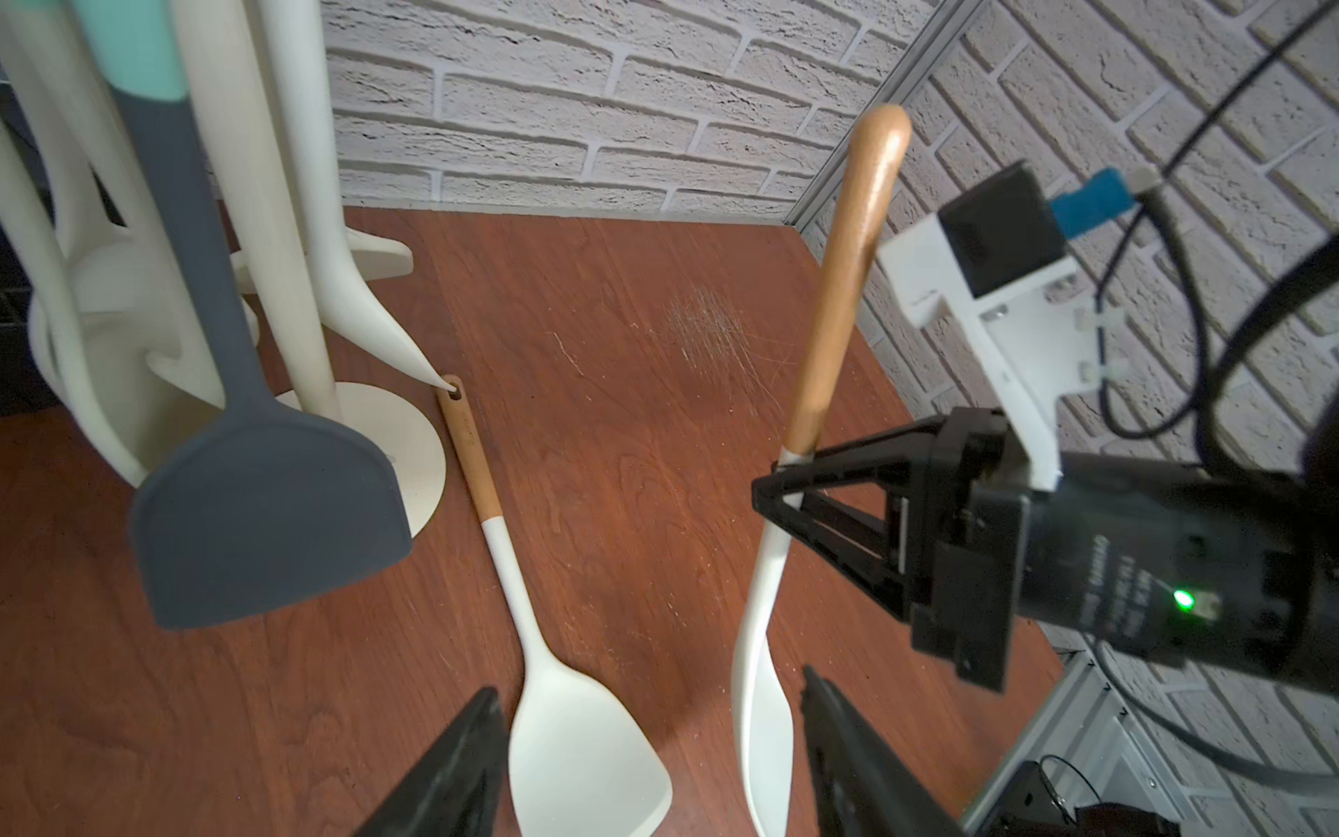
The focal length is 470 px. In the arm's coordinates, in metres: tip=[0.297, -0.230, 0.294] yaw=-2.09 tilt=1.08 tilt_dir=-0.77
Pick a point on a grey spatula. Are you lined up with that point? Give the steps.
Grey spatula: pixel (267, 515)
Spot straight below the gripper: (485, 730)
Gap right in the picture ~ -0.117 m
Gap up in the picture ~ 0.068 m
Picture right, in the arm's axes = (cos(yaw), sin(yaw)) = (cos(-2.09), sin(-2.09)) = (-0.496, -0.868)
Picture up, in the arm's axes = (-sin(yaw), cos(yaw)) = (0.868, -0.496)
Move = gap right * picture right + gap up * picture up = -0.117 * (-0.496, -0.868) + 0.068 * (0.868, -0.496) = (0.117, 0.068) m
Goal = tip + move = (0.297, -0.230) + (0.117, 0.068) = (0.414, -0.162) m
Distance to move = sqrt(0.117**2 + 0.068**2) = 0.135 m
Lined up (within 0.02 m)? 0.135 >= 0.02, so no
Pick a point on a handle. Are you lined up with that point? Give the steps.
Handle: pixel (881, 137)
Spot straight below the gripper: (485, 730)
Gap right in the picture ~ 0.060 m
Gap up in the picture ~ 0.155 m
Picture right, in the arm's axes = (cos(yaw), sin(yaw)) = (cos(-2.09), sin(-2.09)) = (-0.496, -0.868)
Picture up, in the arm's axes = (-sin(yaw), cos(yaw)) = (0.868, -0.496)
Move = gap right * picture right + gap up * picture up = 0.060 * (-0.496, -0.868) + 0.155 * (0.868, -0.496) = (0.105, -0.129) m
Goal = tip + move = (0.297, -0.230) + (0.105, -0.129) = (0.402, -0.359) m
Distance to move = sqrt(0.105**2 + (-0.129)**2) = 0.166 m
Lined up (within 0.02 m)? 0.166 >= 0.02, so no
